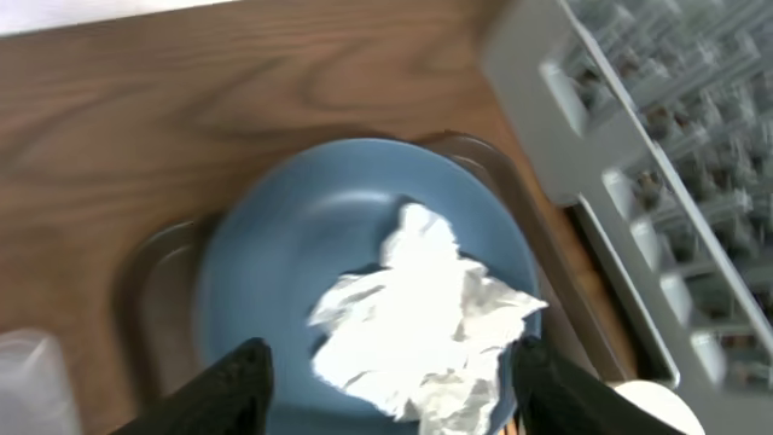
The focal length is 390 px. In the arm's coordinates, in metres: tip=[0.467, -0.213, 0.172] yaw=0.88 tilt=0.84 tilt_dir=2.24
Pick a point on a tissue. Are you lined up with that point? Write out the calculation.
Tissue: at (416, 315)
Where the gripper would land, going straight down: (328, 360)
Gap right in the picture ≈ 0.052 m
Gap up in the picture ≈ 0.027 m
Picture right, in the arm's axes = (cos(yaw), sin(yaw)) = (cos(0.88), sin(0.88)) = (0.637, 0.771)
Picture up, in the arm's axes = (-sin(yaw), cos(yaw)) = (-0.771, 0.637)
Move = gap right * picture right + gap up * picture up = 0.052 * (0.637, 0.771) + 0.027 * (-0.771, 0.637) = (0.012, 0.057) m
New position = tip + move = (0.467, -0.213) + (0.012, 0.057) = (0.479, -0.156) m
Length of the move = sqrt(0.012^2 + 0.057^2) = 0.058 m
Lined up (within 0.02 m)? 0.058 >= 0.02, so no
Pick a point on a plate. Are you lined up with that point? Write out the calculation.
Plate: at (302, 230)
Where the gripper would land, going straight down: (328, 360)
Gap right in the picture ≈ -0.023 m
Gap up in the picture ≈ 0.084 m
Picture right, in the arm's axes = (cos(yaw), sin(yaw)) = (cos(0.88), sin(0.88)) = (0.637, 0.771)
Picture up, in the arm's axes = (-sin(yaw), cos(yaw)) = (-0.771, 0.637)
Move = gap right * picture right + gap up * picture up = -0.023 * (0.637, 0.771) + 0.084 * (-0.771, 0.637) = (-0.079, 0.036) m
New position = tip + move = (0.467, -0.213) + (-0.079, 0.036) = (0.388, -0.177) m
Length of the move = sqrt((-0.079)^2 + 0.036^2) = 0.087 m
Lined up (within 0.02 m)? 0.087 >= 0.02, so no
